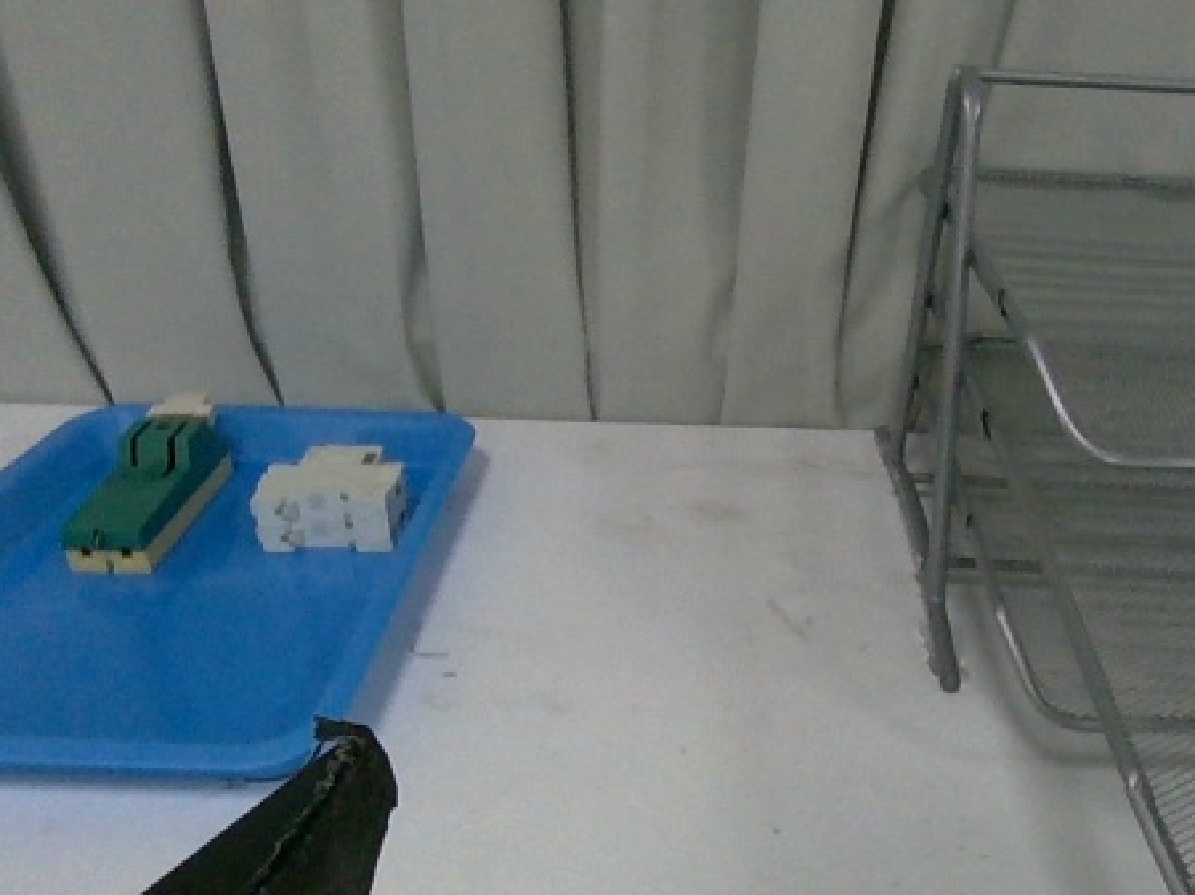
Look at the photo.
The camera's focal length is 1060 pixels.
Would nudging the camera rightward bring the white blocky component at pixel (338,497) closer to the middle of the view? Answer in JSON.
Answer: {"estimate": "no"}
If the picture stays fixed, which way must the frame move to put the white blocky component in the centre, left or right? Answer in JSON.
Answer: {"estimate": "left"}
